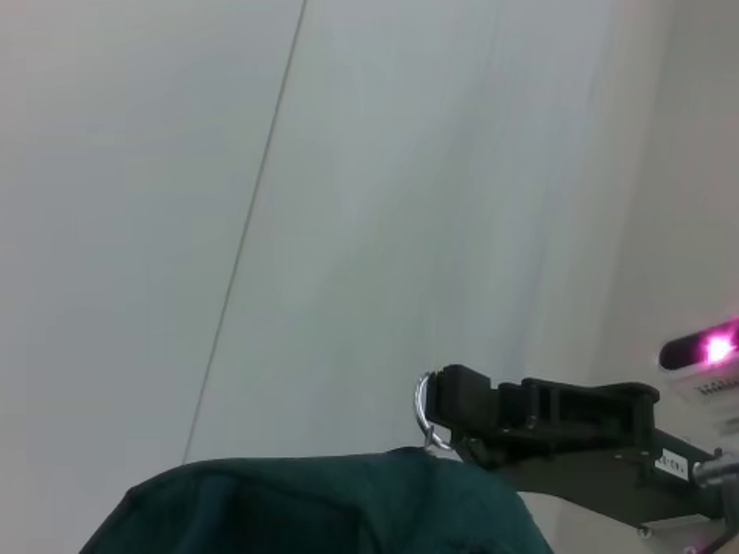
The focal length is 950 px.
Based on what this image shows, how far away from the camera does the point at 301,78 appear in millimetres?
695

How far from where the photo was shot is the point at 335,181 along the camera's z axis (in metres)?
0.761

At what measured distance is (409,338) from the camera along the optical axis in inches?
36.65

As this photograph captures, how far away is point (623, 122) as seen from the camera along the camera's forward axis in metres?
1.479

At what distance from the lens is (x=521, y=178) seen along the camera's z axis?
1.136 meters

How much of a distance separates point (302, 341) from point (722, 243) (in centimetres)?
102.9

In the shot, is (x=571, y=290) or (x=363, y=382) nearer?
(x=363, y=382)

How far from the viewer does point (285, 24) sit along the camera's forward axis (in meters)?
0.665

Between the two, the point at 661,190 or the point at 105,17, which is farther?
the point at 661,190

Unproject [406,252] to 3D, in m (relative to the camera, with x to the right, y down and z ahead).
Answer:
(0.035, -0.023, 0.896)

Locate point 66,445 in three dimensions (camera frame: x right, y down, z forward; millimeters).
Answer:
(-178, 100, 549)

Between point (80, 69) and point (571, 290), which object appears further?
point (571, 290)

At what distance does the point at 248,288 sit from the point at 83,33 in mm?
232

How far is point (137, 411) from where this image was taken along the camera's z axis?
1.965ft

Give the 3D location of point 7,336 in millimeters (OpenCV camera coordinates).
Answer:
(-192, 32, 495)

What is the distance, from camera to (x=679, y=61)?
65.46 inches

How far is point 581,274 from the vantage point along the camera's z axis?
1425mm

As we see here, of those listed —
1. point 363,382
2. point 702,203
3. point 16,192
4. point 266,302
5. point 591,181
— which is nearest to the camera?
point 16,192

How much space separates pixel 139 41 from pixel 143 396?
0.220m

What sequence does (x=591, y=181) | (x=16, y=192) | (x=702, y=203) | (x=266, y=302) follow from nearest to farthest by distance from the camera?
(x=16, y=192) → (x=266, y=302) → (x=591, y=181) → (x=702, y=203)

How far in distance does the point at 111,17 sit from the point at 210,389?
26.5 cm

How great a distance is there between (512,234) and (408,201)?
0.943ft

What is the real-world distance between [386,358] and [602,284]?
29.43 inches
